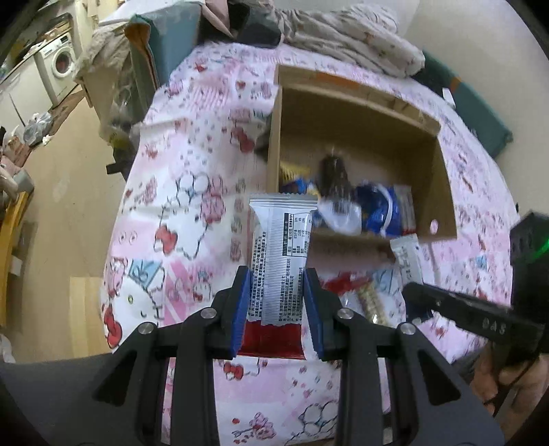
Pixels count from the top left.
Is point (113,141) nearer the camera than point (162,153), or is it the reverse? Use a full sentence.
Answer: Checking point (113,141) against point (162,153), the one with less depth is point (162,153).
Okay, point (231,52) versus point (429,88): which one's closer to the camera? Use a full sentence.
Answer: Of point (231,52) and point (429,88), the one in front from the camera's view is point (231,52).
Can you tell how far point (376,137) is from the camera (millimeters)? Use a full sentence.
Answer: In camera coordinates, point (376,137) has a depth of 306 mm.
